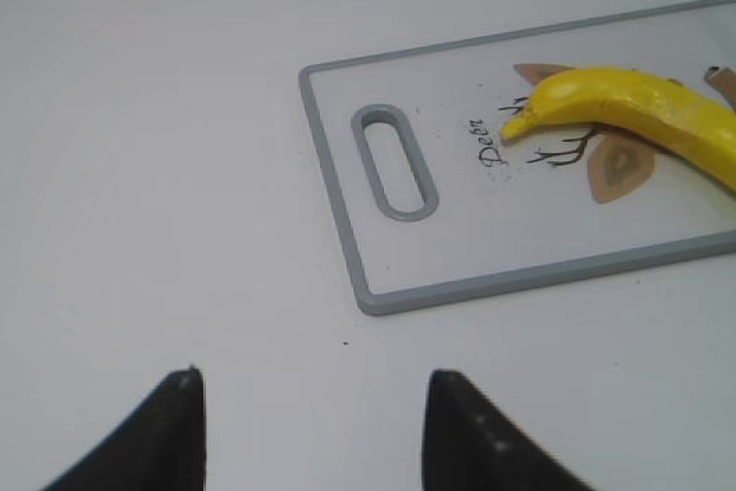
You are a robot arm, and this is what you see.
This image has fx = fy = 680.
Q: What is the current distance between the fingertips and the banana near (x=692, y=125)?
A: around 393 mm
